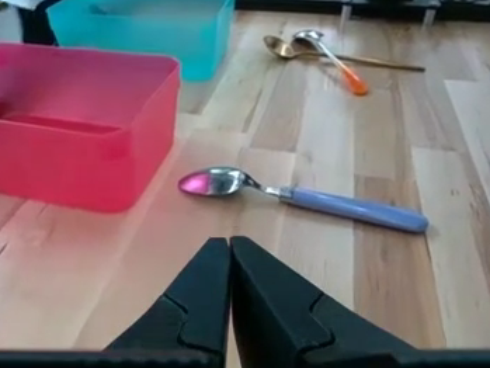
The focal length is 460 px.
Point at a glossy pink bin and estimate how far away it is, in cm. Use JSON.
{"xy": [73, 110], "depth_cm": 40.5}
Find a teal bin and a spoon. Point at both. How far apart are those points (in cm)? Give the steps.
Teal bin: pixel (152, 20), depth ~ 45.1 cm
Spoon: pixel (218, 181), depth ~ 32.2 cm
Offset across the image ~ 17.0 cm
Depth offset = 45.1 - 32.2 = 12.9 cm
Distance = sqrt(offset across the image**2 + depth offset**2) = sqrt(17.0**2 + 12.9**2) = 21.3 cm
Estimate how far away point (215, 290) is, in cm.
7.5
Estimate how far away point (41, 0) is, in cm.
57.7
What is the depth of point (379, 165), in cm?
34.7
